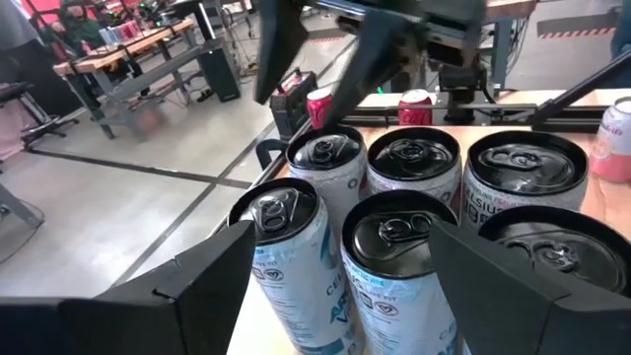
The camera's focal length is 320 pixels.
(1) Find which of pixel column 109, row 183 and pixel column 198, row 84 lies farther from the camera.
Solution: pixel column 198, row 84
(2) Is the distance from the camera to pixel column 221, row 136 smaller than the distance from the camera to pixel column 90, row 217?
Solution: No
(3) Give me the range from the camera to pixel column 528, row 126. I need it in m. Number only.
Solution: 0.65
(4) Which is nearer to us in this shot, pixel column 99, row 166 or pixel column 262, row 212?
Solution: pixel column 262, row 212
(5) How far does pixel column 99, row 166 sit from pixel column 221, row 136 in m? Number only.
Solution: 1.27
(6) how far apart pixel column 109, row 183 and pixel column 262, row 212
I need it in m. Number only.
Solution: 3.16
